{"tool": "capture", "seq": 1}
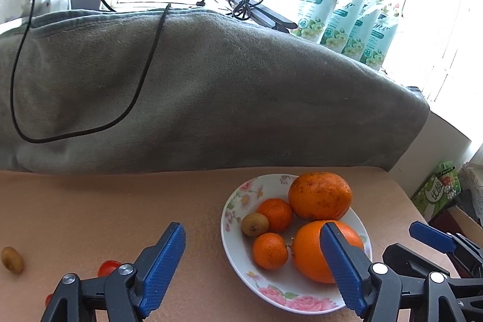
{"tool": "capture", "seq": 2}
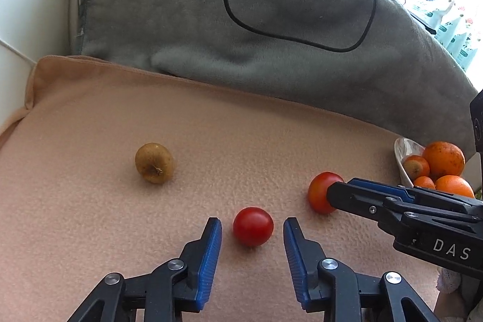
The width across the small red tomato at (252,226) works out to 2.5cm.
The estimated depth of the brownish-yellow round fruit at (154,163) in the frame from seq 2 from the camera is 13.0cm.
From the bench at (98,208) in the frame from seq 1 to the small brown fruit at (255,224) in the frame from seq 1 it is 17.5cm.
